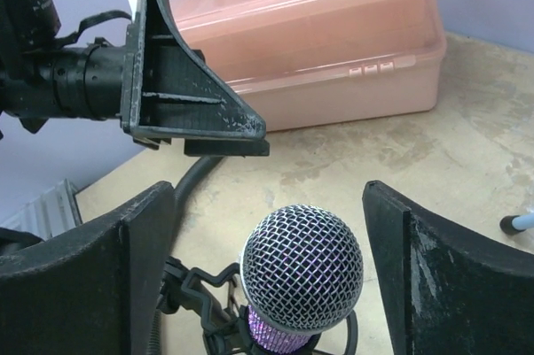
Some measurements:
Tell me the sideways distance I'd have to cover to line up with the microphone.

Right by 0.5 inches

